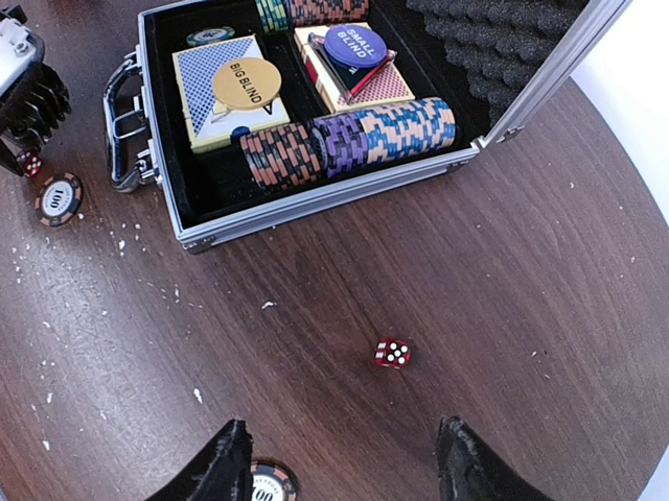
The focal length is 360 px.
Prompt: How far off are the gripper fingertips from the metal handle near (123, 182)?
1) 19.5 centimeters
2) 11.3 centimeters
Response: 1

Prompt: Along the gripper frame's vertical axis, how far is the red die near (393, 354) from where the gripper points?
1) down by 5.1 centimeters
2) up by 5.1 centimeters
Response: 1

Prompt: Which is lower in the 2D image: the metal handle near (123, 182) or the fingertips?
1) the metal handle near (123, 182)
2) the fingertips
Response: 2

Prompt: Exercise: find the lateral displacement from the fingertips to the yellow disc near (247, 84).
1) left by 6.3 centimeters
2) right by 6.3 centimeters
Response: 1

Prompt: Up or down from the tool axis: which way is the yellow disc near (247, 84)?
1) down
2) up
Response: 2

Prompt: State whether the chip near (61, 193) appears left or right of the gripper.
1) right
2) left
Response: 2

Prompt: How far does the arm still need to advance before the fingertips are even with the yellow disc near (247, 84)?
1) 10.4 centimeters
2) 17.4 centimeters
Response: 2

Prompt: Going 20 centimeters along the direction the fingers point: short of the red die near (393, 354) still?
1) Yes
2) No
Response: 2

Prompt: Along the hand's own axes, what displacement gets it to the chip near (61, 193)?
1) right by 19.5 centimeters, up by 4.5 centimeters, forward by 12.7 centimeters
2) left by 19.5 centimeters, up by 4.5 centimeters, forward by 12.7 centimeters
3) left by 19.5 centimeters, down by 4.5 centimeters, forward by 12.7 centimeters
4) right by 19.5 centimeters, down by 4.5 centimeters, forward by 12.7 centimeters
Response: 2

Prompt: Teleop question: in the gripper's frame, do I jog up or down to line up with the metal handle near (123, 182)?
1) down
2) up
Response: 2

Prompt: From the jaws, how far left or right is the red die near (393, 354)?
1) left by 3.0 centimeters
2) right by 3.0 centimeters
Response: 2

